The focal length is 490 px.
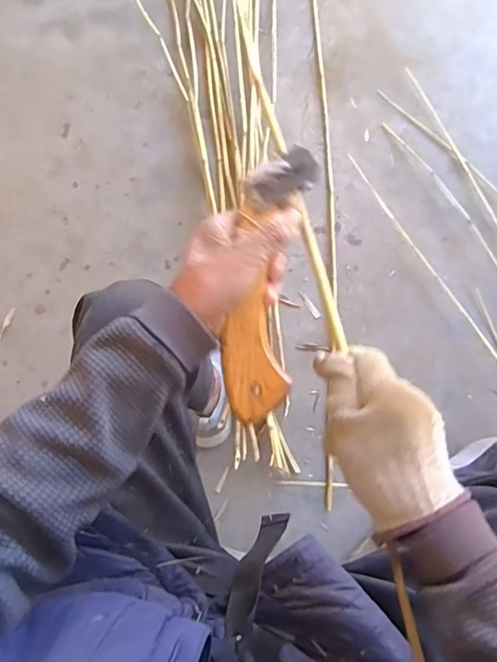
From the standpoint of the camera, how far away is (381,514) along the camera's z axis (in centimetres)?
34.0

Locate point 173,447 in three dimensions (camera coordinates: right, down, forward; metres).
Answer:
(-0.080, 0.125, 0.527)

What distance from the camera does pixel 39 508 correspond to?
33.8 centimetres

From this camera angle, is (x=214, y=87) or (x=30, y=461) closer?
(x=30, y=461)

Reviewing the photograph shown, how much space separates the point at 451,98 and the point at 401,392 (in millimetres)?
1132

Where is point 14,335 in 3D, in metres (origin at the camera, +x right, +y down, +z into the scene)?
(-0.499, 0.010, 1.044)

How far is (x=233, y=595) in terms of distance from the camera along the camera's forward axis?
0.421m

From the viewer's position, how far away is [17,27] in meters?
1.341

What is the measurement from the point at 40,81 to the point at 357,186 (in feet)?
2.859

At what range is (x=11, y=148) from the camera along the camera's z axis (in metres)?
1.209

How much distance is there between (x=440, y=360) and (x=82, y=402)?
81.4 cm

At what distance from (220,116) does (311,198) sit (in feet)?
1.031

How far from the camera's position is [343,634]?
0.421 m

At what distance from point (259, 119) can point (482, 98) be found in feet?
1.830

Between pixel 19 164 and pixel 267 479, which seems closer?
pixel 267 479

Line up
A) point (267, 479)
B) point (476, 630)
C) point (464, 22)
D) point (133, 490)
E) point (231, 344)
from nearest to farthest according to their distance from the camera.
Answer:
point (476, 630) → point (231, 344) → point (133, 490) → point (267, 479) → point (464, 22)

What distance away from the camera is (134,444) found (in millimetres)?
387

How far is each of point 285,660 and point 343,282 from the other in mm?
777

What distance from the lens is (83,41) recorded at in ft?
4.335

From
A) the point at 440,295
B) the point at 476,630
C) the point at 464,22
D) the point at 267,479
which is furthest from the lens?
the point at 464,22

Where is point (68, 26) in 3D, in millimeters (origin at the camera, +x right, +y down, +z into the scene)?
(-490, -829, 1336)

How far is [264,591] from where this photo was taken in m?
0.438

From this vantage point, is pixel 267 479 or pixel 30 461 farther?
pixel 267 479
